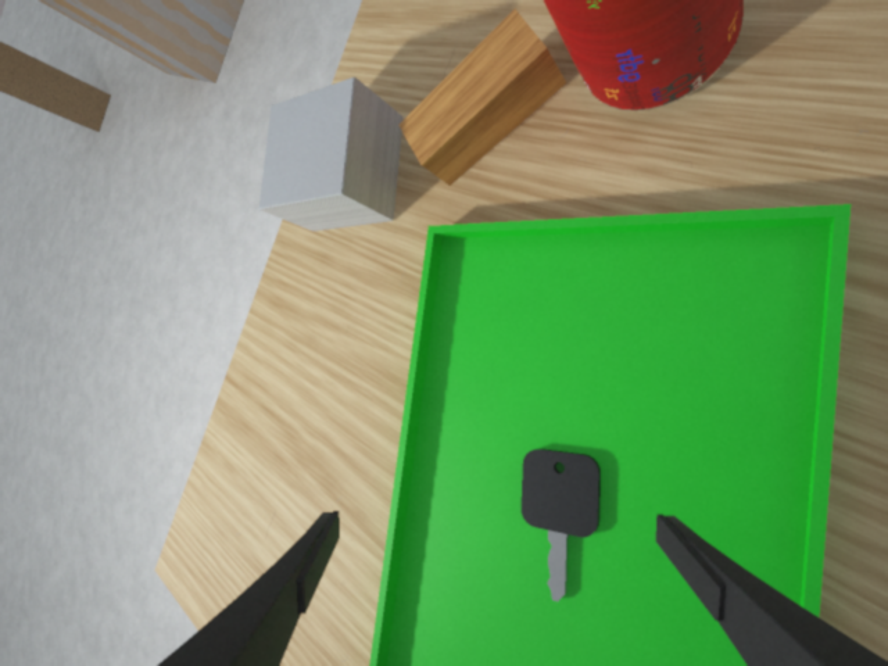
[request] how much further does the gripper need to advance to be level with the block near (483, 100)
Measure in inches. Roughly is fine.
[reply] around 3 in
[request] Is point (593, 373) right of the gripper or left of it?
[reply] right
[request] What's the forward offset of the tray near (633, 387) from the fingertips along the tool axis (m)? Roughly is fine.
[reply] around 0.04 m
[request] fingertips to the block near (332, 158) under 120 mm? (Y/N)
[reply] N
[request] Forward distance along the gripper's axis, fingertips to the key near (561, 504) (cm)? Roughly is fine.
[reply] around 4 cm
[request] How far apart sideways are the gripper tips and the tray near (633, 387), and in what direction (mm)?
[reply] right: 49 mm
